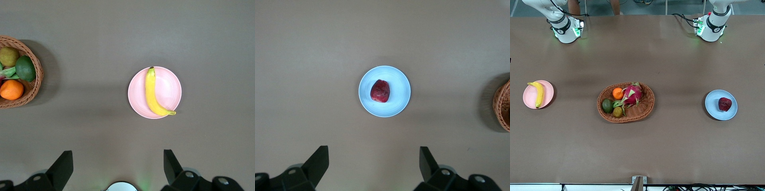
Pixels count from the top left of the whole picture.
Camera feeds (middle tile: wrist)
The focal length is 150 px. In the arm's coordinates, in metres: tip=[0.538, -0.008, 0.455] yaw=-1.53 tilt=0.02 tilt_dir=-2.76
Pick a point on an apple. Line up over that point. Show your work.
Apple: pixel (380, 90)
Spot straight below the gripper: (380, 102)
Error right in the picture ≈ 0.004 m
Error up in the picture ≈ 0.044 m
Picture right, in the arm's axes = (cos(yaw), sin(yaw)) = (cos(-1.53), sin(-1.53)) = (0.041, -0.999)
Picture up, in the arm's axes = (-sin(yaw), cos(yaw)) = (0.999, 0.041)
Move = error right × picture right + error up × picture up = 0.004 × (0.041, -0.999) + 0.044 × (0.999, 0.041) = (0.044, -0.002) m
Target = tip + move = (0.538, -0.008) + (0.044, -0.002) = (0.582, -0.010) m
Distance to move = √(0.044² + (-0.002)²) = 0.044 m
Already lined up (within 0.02 m)? 0.044 ≥ 0.02, so no
